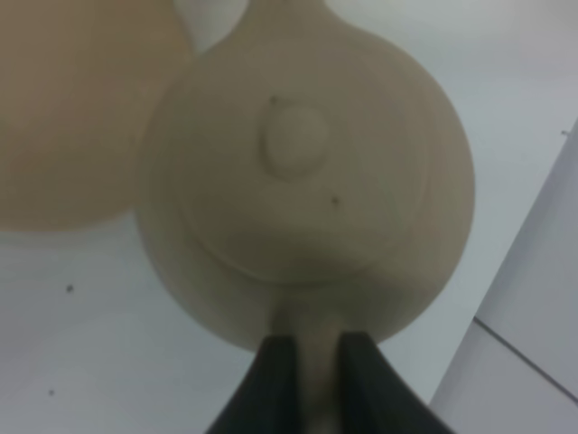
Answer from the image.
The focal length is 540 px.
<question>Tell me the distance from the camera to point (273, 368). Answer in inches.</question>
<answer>3.9 inches.</answer>
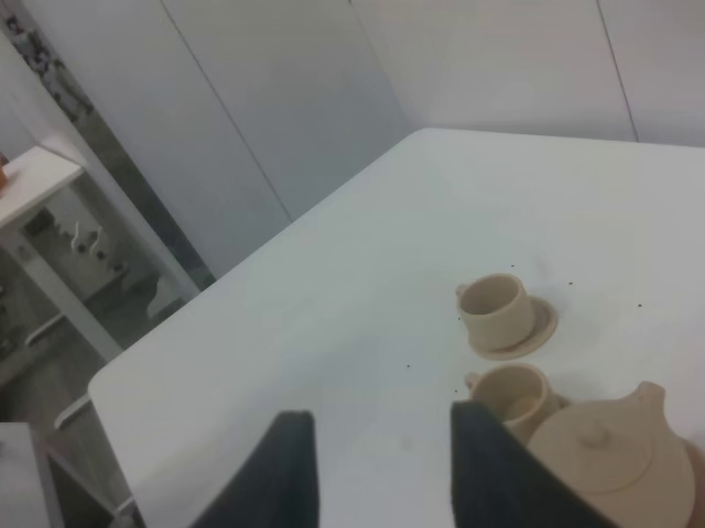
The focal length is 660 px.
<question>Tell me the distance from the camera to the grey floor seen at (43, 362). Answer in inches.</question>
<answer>105.3 inches.</answer>
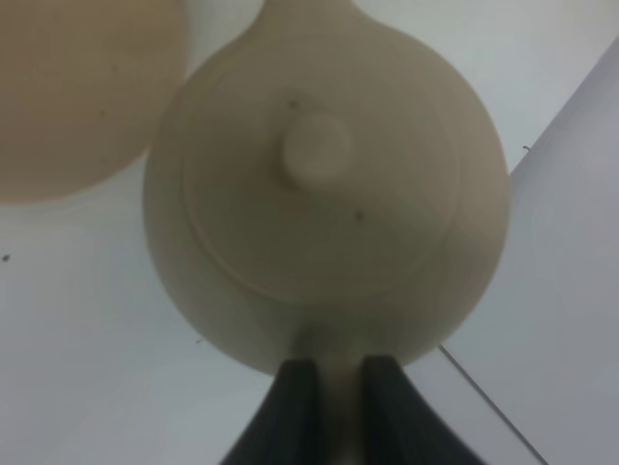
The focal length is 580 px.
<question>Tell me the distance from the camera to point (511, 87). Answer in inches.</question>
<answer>14.8 inches.</answer>
